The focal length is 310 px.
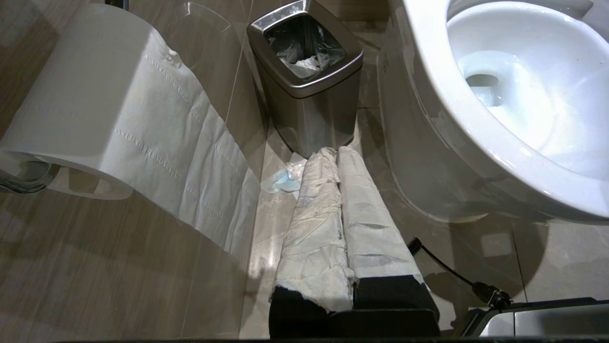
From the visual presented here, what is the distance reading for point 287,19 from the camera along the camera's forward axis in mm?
656

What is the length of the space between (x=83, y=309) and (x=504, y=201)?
489mm

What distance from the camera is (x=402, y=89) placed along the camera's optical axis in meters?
0.694

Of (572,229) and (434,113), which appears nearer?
(434,113)

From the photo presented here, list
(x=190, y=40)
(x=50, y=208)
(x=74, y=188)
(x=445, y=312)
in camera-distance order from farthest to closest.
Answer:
(x=445, y=312) → (x=190, y=40) → (x=50, y=208) → (x=74, y=188)

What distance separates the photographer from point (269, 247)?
28.97 inches

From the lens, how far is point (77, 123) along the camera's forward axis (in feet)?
0.510

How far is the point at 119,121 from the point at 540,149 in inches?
22.62

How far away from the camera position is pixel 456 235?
72.5cm

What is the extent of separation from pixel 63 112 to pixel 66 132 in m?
0.012

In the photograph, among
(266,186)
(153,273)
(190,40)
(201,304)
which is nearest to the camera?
(153,273)

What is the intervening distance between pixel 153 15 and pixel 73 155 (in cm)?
25.1

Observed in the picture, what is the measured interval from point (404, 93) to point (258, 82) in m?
0.347

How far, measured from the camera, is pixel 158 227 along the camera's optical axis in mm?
362

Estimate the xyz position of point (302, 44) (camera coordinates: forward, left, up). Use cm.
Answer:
(72.3, 0.8, 31.2)

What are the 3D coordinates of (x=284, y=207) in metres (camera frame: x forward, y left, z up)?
(0.780, 0.054, -0.078)

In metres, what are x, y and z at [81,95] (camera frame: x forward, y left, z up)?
(0.161, 0.119, 0.043)

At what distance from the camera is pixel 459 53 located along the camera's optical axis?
56.9 centimetres

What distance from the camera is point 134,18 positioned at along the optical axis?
0.605ft

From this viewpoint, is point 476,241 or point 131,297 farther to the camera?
point 476,241

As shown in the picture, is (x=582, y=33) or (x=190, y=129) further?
(x=582, y=33)

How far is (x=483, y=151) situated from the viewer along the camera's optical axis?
0.350 metres

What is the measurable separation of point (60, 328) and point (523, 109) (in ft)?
2.343
